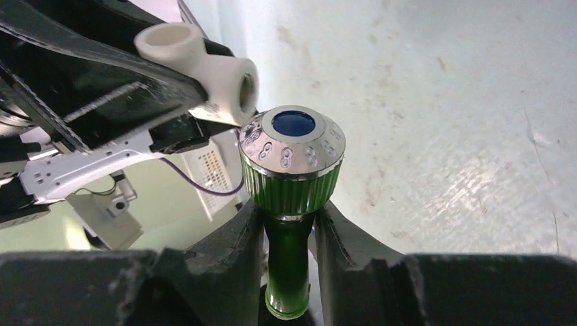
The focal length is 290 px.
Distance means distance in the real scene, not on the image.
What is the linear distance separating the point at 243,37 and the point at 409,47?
0.268 metres

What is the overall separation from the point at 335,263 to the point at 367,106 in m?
0.171

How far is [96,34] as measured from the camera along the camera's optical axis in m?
0.182

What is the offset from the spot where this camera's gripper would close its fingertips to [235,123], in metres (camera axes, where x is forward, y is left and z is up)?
(0.013, 0.030, 0.040)

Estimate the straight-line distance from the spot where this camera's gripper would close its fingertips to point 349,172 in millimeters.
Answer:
139

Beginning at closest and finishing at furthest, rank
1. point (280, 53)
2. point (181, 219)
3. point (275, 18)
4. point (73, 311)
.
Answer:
point (73, 311) < point (275, 18) < point (280, 53) < point (181, 219)

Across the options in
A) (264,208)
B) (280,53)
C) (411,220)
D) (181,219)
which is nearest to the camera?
(264,208)

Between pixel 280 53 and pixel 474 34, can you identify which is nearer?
pixel 474 34

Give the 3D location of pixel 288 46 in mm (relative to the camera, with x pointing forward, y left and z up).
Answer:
(284, 2, 114)

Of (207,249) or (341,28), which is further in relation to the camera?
(341,28)

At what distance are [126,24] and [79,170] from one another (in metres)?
0.343

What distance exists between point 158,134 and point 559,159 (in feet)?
1.497

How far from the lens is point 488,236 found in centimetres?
16.6

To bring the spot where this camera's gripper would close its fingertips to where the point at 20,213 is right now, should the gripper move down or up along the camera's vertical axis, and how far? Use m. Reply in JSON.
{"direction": "down", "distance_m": 0.053}

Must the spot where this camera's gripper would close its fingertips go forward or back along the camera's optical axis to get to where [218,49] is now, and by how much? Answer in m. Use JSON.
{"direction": "forward", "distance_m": 0.022}

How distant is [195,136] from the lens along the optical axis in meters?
0.465

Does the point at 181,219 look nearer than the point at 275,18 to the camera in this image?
No

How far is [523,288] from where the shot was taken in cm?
3.1

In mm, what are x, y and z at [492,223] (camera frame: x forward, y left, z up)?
(161, -112, -33)

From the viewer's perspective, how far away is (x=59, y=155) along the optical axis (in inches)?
16.75

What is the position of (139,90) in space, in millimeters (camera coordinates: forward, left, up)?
(154, 80, 39)

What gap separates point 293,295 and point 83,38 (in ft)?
0.518

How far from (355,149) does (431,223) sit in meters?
0.084

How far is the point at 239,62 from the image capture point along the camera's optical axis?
6.10 inches

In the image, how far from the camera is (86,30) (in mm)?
177

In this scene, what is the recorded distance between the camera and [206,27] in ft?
1.699

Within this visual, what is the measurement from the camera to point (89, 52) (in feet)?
0.455
